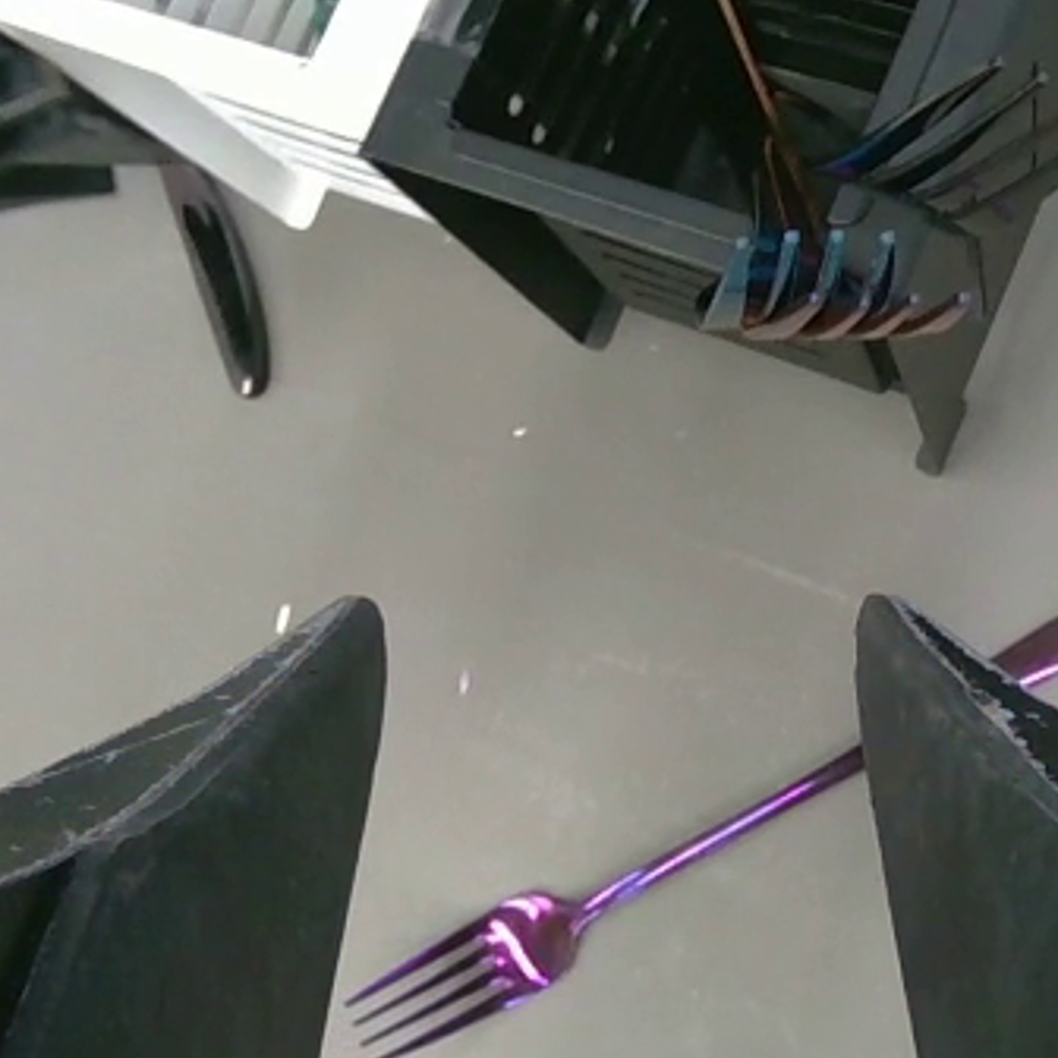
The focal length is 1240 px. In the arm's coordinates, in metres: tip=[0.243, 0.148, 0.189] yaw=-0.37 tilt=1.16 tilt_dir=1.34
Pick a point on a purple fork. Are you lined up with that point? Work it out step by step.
Purple fork: at (511, 949)
Spot straight below the gripper: (823, 710)
Offset right in the picture ≈ -0.082 m
Offset up in the picture ≈ -0.061 m
Picture right, in the arm's axes = (cos(yaw), sin(yaw)) = (cos(-0.37), sin(-0.37)) = (0.932, -0.362)
Picture up, in the arm's axes = (-sin(yaw), cos(yaw)) = (0.362, 0.932)
Move = offset right × picture right + offset up × picture up = -0.082 × (0.932, -0.362) + (-0.061) × (0.362, 0.932) = (-0.099, -0.027) m
New position = tip + move = (0.243, 0.148) + (-0.099, -0.027) = (0.144, 0.121) m
Length of the move = √((-0.099)² + (-0.027)²) = 0.103 m
Lined up (within 0.02 m)? 0.103 ≥ 0.02, so no
